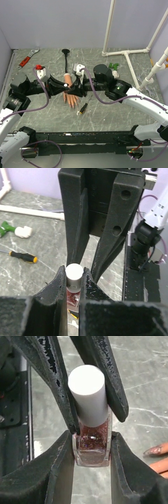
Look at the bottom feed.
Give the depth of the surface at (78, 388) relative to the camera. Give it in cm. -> ~10.4 cm
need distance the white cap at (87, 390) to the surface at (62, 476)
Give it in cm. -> ~3.6 cm
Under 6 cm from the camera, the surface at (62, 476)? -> no
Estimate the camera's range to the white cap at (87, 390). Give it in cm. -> ~10.3 cm
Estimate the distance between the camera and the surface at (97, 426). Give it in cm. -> ~12.6 cm
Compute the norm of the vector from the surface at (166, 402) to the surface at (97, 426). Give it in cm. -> ~36.4 cm
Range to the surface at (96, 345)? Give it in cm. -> ~10.6 cm
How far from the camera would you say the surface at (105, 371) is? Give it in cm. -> ~11.0 cm
